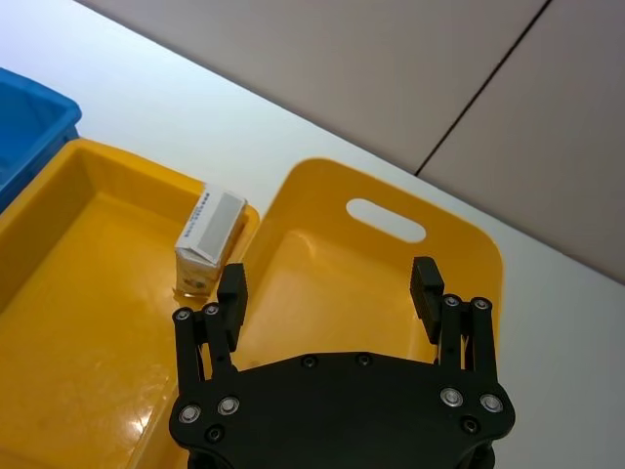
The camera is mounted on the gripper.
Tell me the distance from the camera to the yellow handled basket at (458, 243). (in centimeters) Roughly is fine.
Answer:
33
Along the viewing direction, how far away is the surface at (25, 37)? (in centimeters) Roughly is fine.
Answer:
44
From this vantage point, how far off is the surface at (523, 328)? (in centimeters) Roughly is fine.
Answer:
43
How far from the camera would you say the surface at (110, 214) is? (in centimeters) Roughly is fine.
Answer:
37
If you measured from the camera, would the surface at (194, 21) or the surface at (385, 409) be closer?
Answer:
surface at (385, 409)
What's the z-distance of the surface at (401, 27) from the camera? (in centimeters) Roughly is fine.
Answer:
35
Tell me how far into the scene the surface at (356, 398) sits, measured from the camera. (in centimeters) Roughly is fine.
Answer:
11
